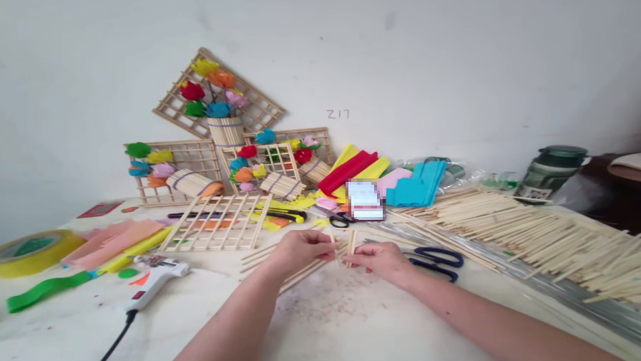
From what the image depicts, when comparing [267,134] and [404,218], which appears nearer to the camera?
[404,218]

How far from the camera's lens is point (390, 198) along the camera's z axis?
560 millimetres

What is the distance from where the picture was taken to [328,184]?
1.804 feet

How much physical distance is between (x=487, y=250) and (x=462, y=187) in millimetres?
253

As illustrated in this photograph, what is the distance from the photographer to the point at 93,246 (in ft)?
1.452

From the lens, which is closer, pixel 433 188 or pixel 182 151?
pixel 433 188

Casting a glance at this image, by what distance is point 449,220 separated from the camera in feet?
1.419

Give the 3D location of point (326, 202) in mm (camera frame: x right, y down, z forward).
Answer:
(16, 74, 549)

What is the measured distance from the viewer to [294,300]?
11.79 inches

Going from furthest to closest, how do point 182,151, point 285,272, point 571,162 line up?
1. point 182,151
2. point 571,162
3. point 285,272

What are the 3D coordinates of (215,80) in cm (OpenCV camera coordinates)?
(-21.9, -27.5, 52.2)

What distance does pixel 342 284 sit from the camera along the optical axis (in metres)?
0.322

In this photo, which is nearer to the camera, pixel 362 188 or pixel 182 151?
pixel 362 188

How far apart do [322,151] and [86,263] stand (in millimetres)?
606

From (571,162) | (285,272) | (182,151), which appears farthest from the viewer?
(182,151)

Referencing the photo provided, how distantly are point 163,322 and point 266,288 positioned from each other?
0.183 meters

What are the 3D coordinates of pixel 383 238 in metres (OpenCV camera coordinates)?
(0.128, 0.155, 0.427)

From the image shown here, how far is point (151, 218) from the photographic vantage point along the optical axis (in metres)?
0.550

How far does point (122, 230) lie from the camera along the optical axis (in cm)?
49.1

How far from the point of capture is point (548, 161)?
1.581 ft

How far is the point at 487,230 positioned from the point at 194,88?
0.727 metres

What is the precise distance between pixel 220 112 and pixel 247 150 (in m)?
0.128

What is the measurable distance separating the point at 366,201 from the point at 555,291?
14.32 inches
